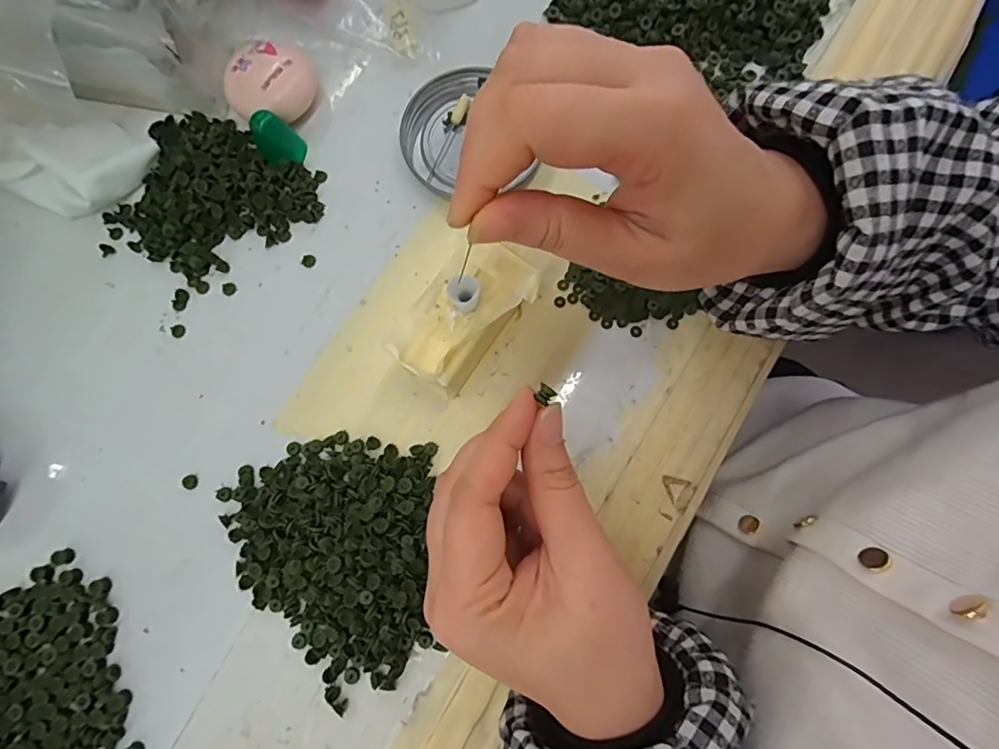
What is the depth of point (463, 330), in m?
0.23
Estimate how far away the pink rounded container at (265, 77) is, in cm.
28.4
